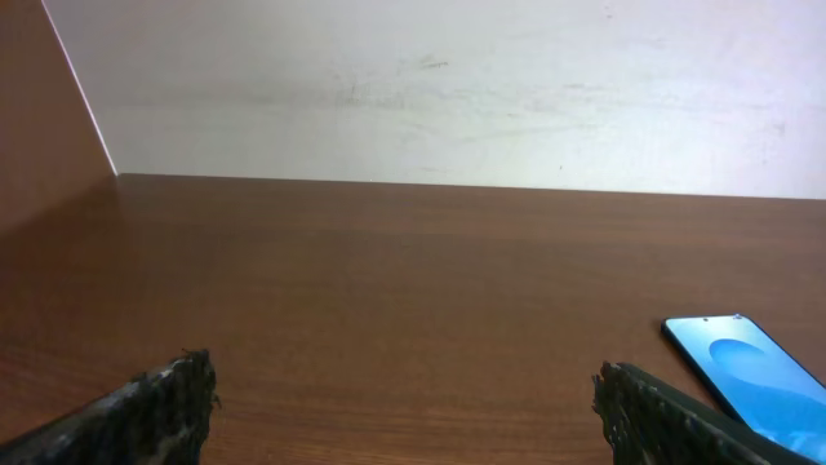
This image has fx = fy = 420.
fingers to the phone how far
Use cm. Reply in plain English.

About 33 cm.

